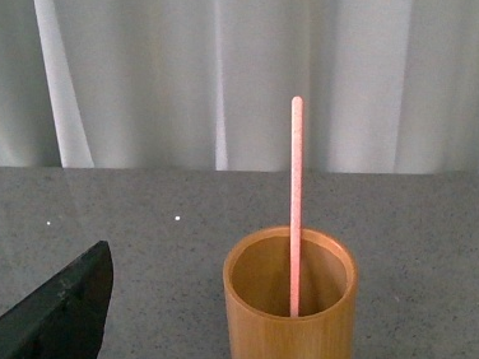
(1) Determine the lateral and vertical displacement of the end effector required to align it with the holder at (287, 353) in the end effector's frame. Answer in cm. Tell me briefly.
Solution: Shift 0.2 cm to the right and 18.3 cm down.
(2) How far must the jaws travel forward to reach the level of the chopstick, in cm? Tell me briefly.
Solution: About 19.9 cm along the axis.
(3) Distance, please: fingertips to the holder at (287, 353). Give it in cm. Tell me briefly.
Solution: Around 21.7 cm to the holder.
